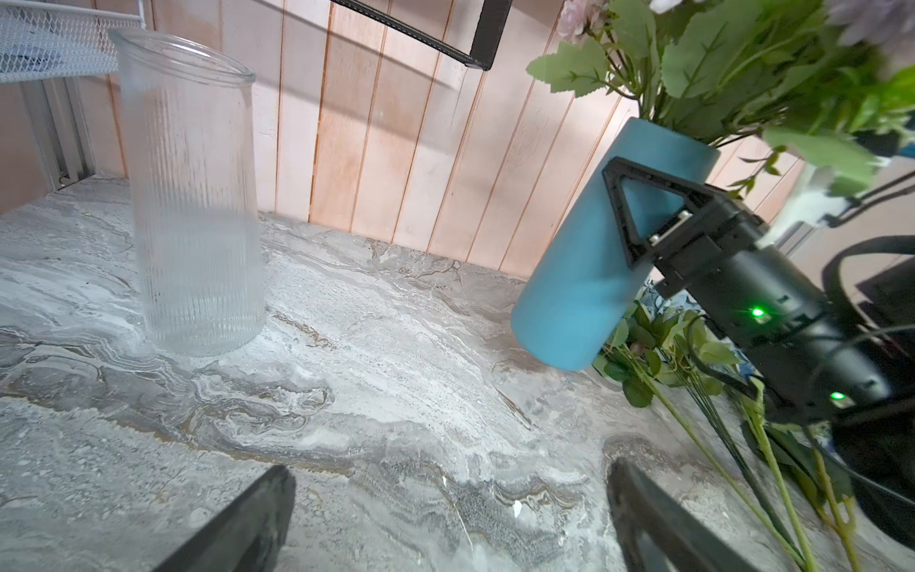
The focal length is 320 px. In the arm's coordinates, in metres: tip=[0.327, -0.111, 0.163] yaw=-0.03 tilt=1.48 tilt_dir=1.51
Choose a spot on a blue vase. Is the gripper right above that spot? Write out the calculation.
Blue vase: at (579, 277)
Going straight down, the gripper lands: below the picture
Error right in the picture ≈ 0.130 m
Error up in the picture ≈ 0.199 m
Picture right, in the arm's axes = (cos(yaw), sin(yaw)) = (cos(-0.03), sin(-0.03)) = (1.000, -0.030)
Picture up, in the arm's axes = (-sin(yaw), cos(yaw)) = (0.030, 1.000)
Move = error right × picture right + error up × picture up = 0.130 × (1.000, -0.030) + 0.199 × (0.030, 1.000) = (0.136, 0.195) m
New position = tip + move = (0.327, -0.111) + (0.136, 0.195) = (0.463, 0.084) m
Length of the move = √(0.136² + 0.195²) = 0.238 m
Lined up (within 0.02 m)? 0.238 ≥ 0.02, so no
